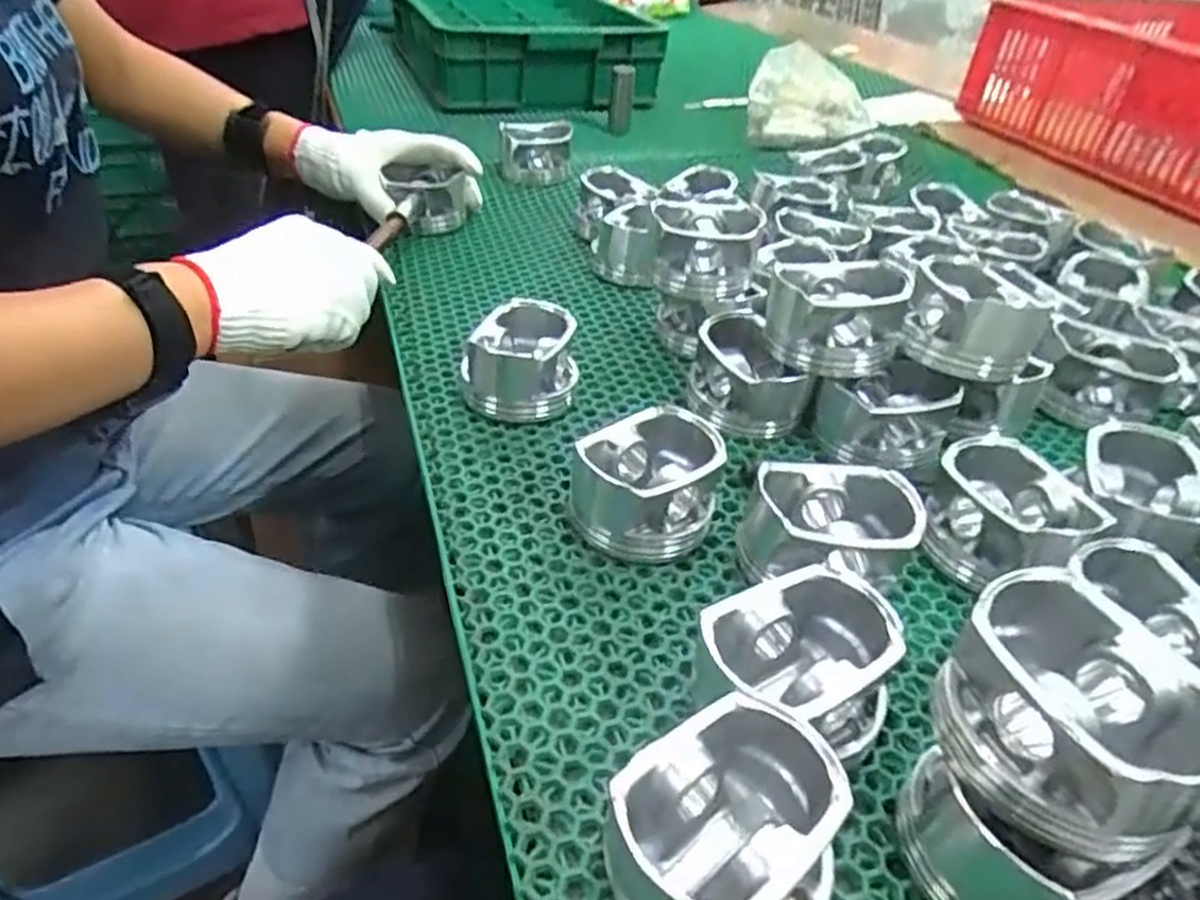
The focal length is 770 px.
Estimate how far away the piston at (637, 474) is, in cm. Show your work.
Edges: (570, 459), (727, 459)
Actual size ≈ 8.3 cm
Apparent size = 727 - 570 = 157 px
Distance = focal length * actual size / apparent size = 770 * 8.3 / 157 = 40.7 cm
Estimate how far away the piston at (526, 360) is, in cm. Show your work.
Edges: (518, 297), (518, 424)
Actual size ≈ 8.2 cm
Apparent size = 424 - 297 = 127 px
Distance = focal length * actual size / apparent size = 770 * 8.2 / 127 = 49.7 cm
